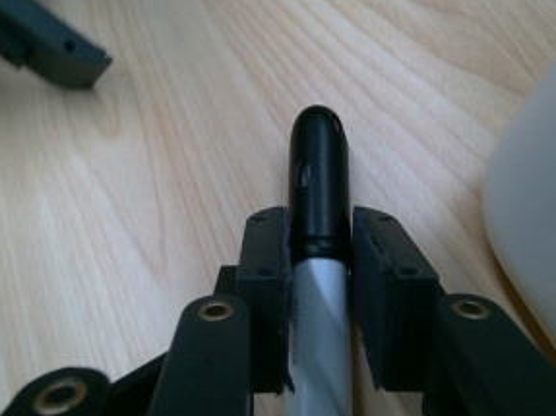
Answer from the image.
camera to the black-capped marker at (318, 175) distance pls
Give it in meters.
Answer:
0.094 m
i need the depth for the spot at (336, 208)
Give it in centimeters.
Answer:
9.2 cm
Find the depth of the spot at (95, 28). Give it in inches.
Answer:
6.1 in
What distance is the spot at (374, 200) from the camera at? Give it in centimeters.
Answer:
12.2 cm
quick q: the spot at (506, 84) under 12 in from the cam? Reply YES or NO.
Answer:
YES
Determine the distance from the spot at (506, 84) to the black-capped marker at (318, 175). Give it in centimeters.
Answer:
8.9 cm
